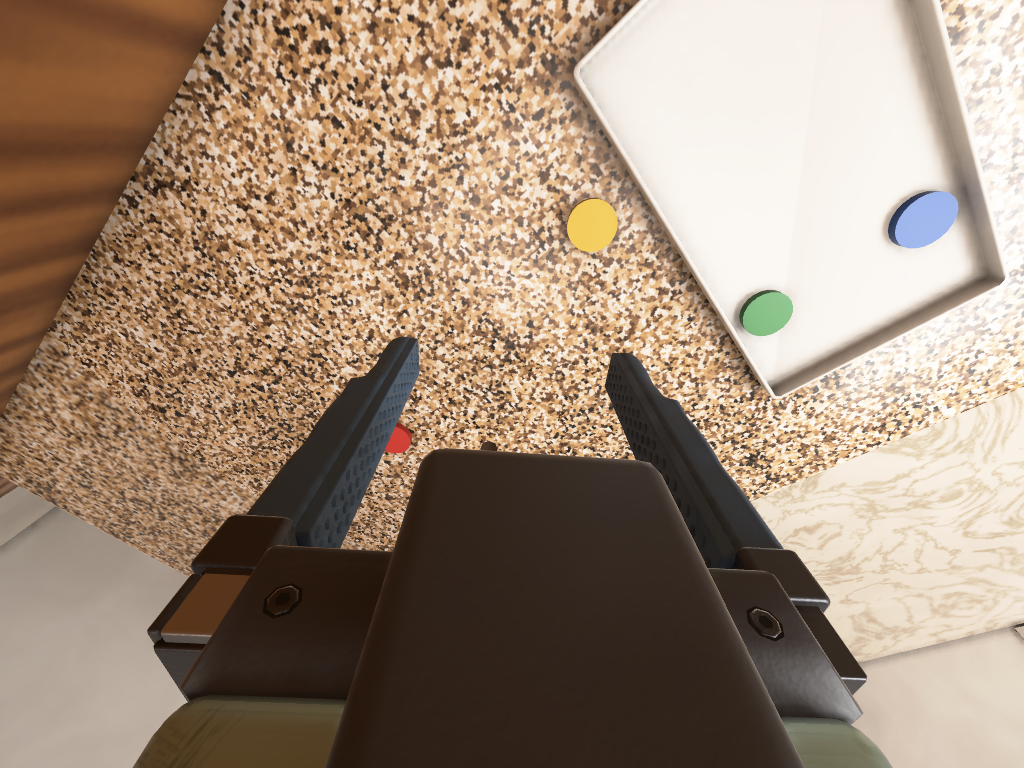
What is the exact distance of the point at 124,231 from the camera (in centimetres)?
38.5

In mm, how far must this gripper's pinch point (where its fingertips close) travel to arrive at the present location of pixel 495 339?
252

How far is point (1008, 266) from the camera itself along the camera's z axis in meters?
0.347

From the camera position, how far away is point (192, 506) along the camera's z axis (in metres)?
0.592

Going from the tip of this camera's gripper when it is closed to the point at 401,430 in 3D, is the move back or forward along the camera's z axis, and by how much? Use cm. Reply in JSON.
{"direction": "forward", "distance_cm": 31.1}

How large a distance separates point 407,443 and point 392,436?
2.0cm

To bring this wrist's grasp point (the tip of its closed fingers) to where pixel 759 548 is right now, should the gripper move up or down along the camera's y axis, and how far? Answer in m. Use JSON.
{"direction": "down", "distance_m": 0.042}

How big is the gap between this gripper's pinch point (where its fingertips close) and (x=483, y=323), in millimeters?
248

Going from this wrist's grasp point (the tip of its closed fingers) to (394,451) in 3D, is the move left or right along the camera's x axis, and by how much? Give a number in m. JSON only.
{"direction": "left", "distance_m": 0.150}

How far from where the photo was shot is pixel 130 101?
0.297 meters

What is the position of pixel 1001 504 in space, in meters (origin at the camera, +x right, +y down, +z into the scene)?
(2.041, 0.502, 1.634)

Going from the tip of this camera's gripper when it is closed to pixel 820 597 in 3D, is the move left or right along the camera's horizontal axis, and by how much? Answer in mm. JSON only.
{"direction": "right", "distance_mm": 54}

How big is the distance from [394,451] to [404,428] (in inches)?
1.50

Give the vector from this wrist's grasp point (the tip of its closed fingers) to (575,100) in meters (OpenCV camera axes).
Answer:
(0.049, -0.213, 0.139)

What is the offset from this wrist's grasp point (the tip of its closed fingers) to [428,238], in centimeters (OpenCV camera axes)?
(-8.0, -12.8, 20.0)

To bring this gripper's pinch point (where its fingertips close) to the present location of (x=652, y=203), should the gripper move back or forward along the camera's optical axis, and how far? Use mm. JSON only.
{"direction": "forward", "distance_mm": 153}

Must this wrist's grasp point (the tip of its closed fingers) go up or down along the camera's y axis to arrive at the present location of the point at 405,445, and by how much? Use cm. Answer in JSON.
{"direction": "down", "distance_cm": 8.6}

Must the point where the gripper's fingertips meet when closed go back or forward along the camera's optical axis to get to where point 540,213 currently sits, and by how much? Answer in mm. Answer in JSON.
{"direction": "forward", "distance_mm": 183}

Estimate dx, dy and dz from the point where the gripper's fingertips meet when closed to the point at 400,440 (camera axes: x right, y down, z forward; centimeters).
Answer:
(-14.0, 7.9, 31.9)

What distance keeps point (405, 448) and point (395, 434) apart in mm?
24
